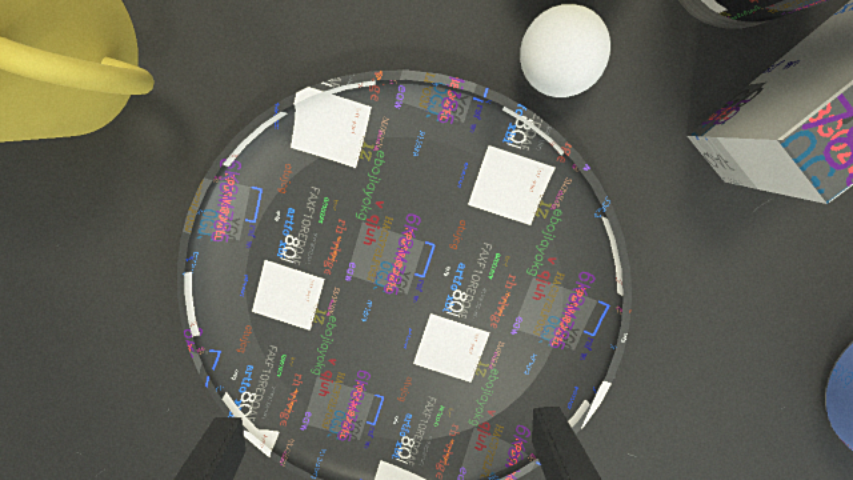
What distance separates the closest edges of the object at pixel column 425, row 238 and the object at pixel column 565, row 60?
around 0.9cm
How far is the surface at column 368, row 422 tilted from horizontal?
around 0 deg
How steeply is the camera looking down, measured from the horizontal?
around 76 deg
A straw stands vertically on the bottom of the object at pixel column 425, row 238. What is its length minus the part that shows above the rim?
around 1.4cm
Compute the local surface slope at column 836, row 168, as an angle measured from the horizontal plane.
around 0 deg
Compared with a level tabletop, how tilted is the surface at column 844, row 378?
around 90 deg
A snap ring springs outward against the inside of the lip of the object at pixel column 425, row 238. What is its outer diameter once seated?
around 21.3cm
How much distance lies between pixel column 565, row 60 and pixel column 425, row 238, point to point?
around 10.2cm
